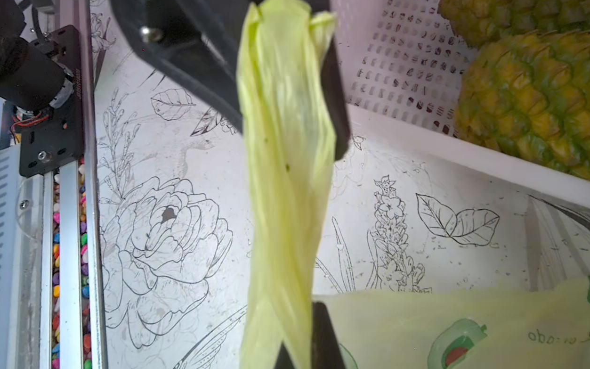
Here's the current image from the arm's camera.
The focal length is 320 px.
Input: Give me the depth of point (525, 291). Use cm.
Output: 24.3
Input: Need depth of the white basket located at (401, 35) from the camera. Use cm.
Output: 32.5
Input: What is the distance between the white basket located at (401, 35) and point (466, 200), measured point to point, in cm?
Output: 17.5
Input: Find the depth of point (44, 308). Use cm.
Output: 32.5
